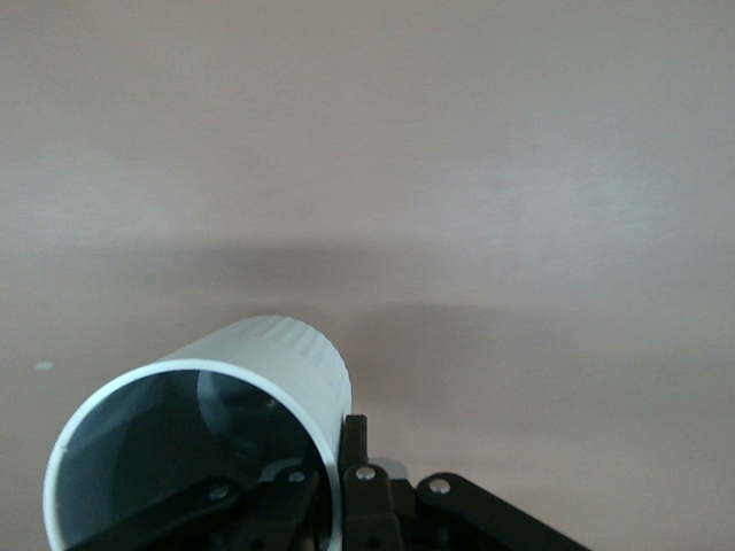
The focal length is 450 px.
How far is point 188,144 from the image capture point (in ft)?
0.925

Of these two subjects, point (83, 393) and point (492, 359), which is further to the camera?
point (83, 393)

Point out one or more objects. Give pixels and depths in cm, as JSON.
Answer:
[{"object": "cup", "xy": [202, 442], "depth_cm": 19.8}]

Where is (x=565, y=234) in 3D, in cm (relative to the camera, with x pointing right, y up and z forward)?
(11.8, 2.6, 26.8)

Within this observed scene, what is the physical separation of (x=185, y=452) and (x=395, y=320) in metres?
0.141

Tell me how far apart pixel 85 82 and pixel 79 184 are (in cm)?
6.5

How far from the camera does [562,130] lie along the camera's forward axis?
0.860ft

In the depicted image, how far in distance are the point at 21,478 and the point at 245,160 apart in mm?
279

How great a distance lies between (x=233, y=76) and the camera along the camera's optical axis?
276 mm

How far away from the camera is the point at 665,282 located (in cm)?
26.6

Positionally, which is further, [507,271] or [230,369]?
[507,271]

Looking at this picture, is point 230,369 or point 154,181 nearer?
point 230,369

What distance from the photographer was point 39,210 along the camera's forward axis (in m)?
0.295

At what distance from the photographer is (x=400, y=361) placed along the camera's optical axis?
0.932 ft

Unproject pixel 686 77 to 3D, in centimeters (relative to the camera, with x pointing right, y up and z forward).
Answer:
(18.2, 11.5, 25.4)

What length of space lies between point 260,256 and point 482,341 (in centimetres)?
15.1

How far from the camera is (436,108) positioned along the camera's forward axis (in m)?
0.267

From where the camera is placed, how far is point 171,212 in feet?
0.943
